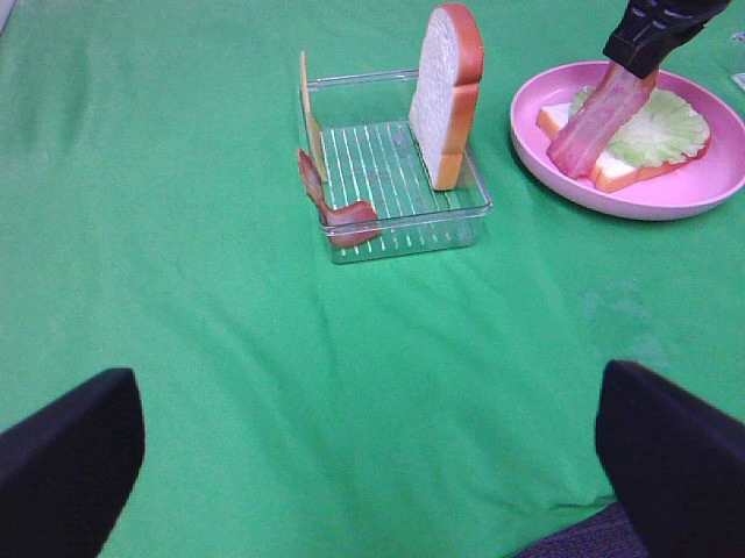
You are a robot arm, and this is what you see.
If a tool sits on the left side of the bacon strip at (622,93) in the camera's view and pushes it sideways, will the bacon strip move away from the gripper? Yes
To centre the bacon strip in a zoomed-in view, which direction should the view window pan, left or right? Right
